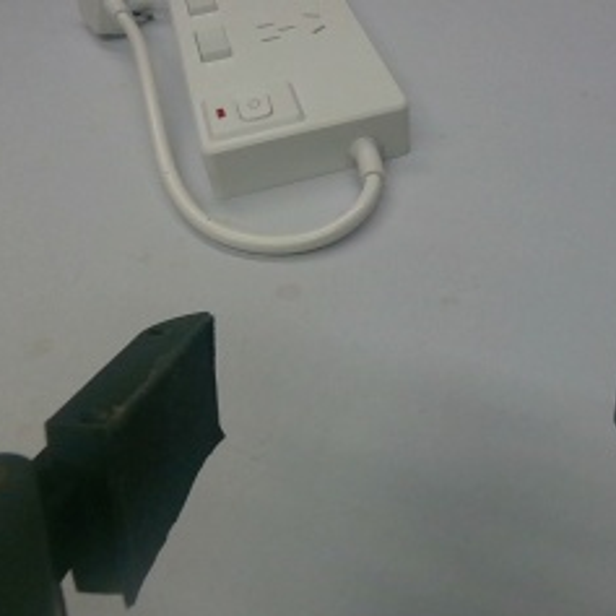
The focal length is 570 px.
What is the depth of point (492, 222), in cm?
22.2
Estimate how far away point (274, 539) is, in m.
0.16
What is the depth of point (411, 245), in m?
0.22
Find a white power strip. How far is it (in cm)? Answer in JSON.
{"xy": [295, 92], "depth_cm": 23.6}
